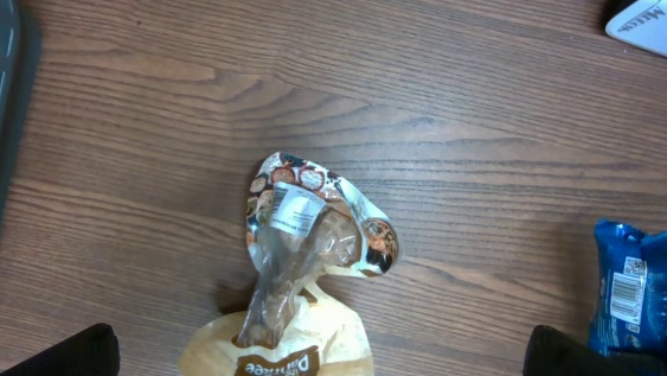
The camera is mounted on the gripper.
To pick up the white printed label near (296, 208), how wide is it across? No need to be exact. -> 33 mm
How far does the snack packet near (647, 261) lie from the point of view of this shot? No need to be exact. -> 256 mm
